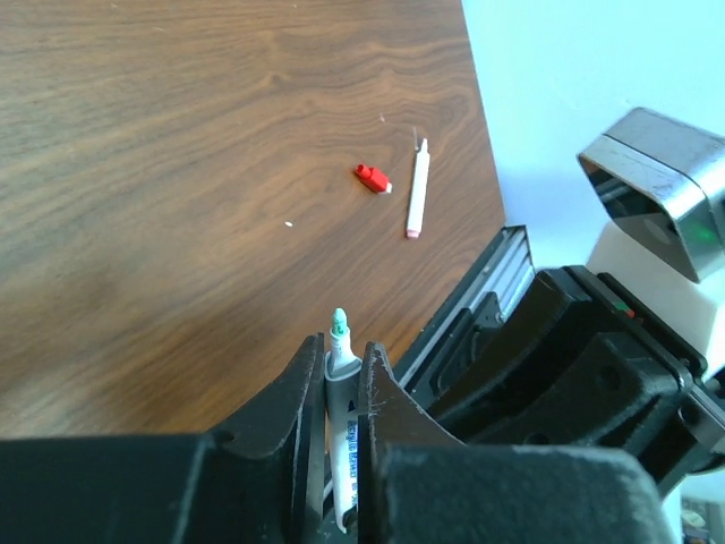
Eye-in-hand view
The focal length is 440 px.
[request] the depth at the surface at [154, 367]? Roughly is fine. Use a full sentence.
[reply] In this image, the depth of the surface at [154, 367] is roughly 9 in.
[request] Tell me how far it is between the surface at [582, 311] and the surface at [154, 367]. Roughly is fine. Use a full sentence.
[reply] The estimated distance from the surface at [154, 367] to the surface at [582, 311] is 8 in.
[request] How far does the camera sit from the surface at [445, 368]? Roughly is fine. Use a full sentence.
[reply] Looking through the camera, the surface at [445, 368] is about 18 in away.
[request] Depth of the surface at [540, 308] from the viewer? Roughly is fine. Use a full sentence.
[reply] The surface at [540, 308] has a depth from the camera of 6 in.
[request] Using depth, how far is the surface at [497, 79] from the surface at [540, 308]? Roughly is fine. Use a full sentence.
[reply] The distance separating the surface at [497, 79] and the surface at [540, 308] is roughly 23 in.
